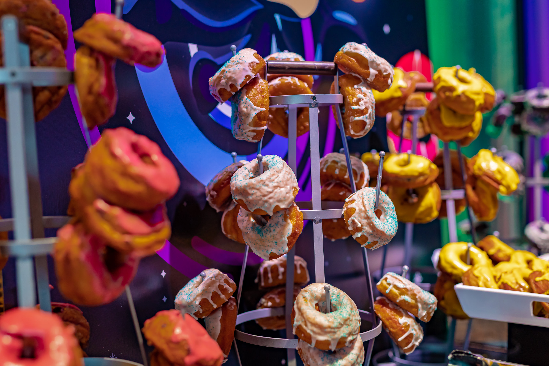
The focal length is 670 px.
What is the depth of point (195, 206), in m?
1.038
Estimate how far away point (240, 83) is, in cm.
87.4
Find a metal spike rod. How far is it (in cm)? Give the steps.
Position in the image: (379, 179)
Endpoints: (374, 210), (382, 151)
Size in pixels = √((382 - 374)² + (210 - 151)²) = 60 px
Actual size ≈ 8.0 cm
Depth = focal length · actual size / size in pixels = 670 · 8.0 / 60 = 89.3 cm
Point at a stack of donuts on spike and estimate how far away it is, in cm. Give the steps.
Position in the image: (114, 216)
Endpoints: (81, 303), (142, 135)
Size in pixels = √((142 - 81)² + (303 - 135)²) = 179 px
Actual size ≈ 17.1 cm
Depth = focal length · actual size / size in pixels = 670 · 17.1 / 179 = 64.0 cm
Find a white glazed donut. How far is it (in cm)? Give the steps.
Position in the image: (264, 186)
Endpoints: (230, 191), (296, 181)
Size in pixels = √((296 - 230)² + (191 - 181)²) = 67 px
Actual size ≈ 8.3 cm
Depth = focal length · actual size / size in pixels = 670 · 8.3 / 67 = 83.0 cm
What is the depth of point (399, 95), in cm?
118.1
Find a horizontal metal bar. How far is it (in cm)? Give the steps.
Position in the image: (306, 99)
Endpoints: (269, 100), (342, 99)
Size in pixels = √((342 - 269)² + (100 - 99)²) = 73 px
Actual size ≈ 10.0 cm
Depth = focal length · actual size / size in pixels = 670 · 10.0 / 73 = 91.8 cm
